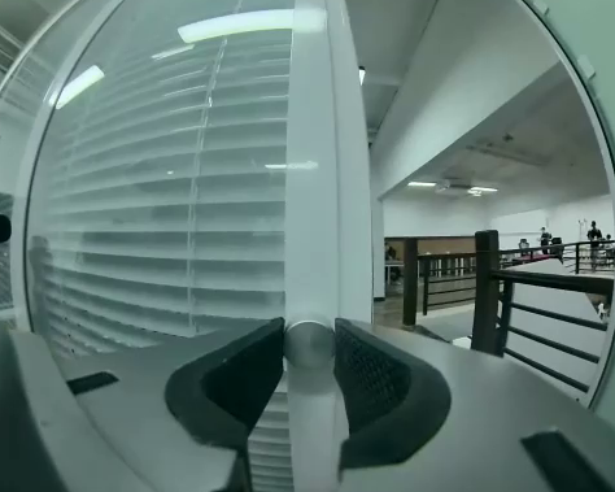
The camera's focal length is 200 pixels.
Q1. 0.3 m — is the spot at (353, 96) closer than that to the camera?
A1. yes

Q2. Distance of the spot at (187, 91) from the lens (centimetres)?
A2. about 14.5 cm

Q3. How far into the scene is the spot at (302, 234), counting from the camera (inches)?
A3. about 5.1 in

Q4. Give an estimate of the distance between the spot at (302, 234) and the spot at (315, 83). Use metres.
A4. about 0.127 m

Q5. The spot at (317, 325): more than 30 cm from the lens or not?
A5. no

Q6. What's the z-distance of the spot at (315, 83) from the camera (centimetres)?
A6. about 13.1 cm

